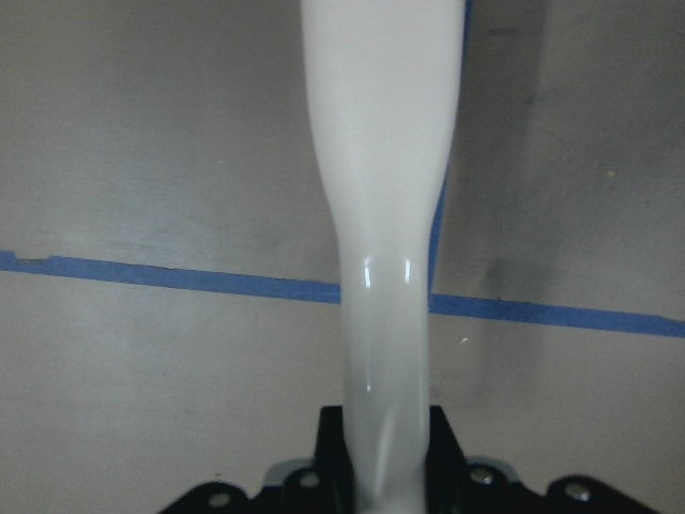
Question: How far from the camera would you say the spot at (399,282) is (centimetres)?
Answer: 12 centimetres

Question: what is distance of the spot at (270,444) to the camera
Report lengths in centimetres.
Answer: 26 centimetres

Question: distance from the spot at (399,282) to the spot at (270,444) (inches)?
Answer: 7 inches

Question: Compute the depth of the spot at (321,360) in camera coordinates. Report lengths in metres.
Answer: 0.24 metres

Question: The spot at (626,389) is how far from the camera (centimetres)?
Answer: 25 centimetres

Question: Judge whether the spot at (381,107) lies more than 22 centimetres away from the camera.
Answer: No

